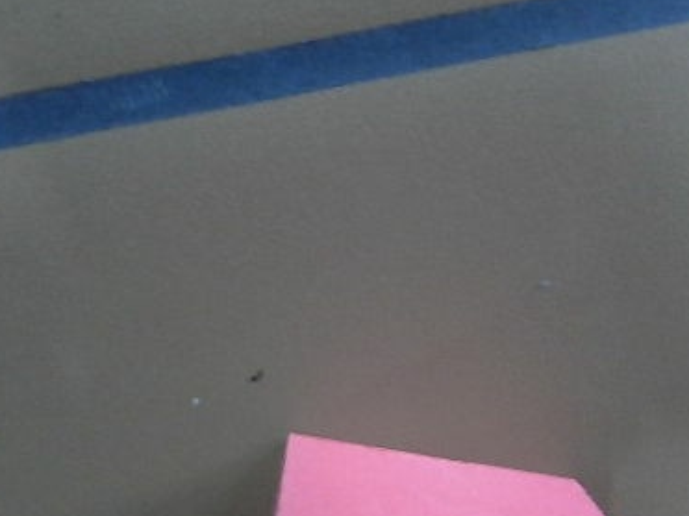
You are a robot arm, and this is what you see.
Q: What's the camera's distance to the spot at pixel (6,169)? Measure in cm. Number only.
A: 17.1
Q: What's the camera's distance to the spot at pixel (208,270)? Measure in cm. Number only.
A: 17.5
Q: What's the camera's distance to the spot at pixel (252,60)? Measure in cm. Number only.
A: 17.0
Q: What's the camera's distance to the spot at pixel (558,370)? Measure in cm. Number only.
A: 17.9
